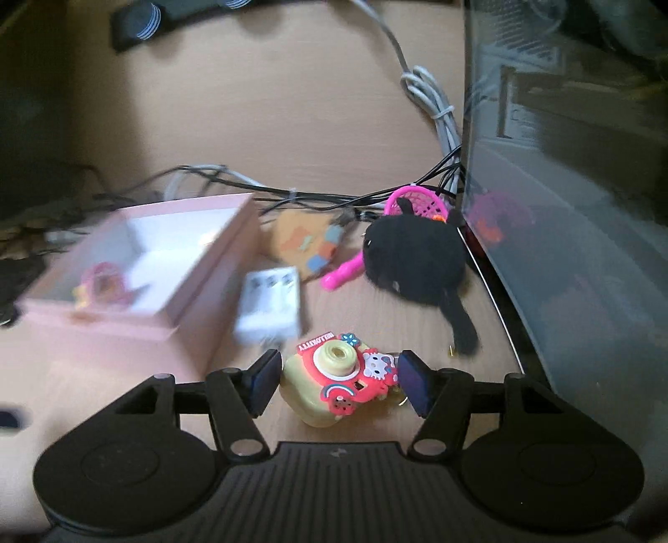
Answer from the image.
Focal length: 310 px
At which pixel can you see the black plush, and how far away, in millimeters?
column 413, row 261, 232 mm
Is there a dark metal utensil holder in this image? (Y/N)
N.
Please estimate how far the spot at column 190, row 352 lies from the spot at column 110, row 381. Answer in millimeters. Tell me briefly.
Close to 90 mm.
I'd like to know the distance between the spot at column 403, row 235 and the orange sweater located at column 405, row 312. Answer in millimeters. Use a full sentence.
I don't see the orange sweater anywhere in the frame.
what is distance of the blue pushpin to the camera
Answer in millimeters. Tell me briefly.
I don't see any blue pushpin in this image.
At which pixel can you see a white charger, and how far away, in millimeters?
column 269, row 309, 234 mm
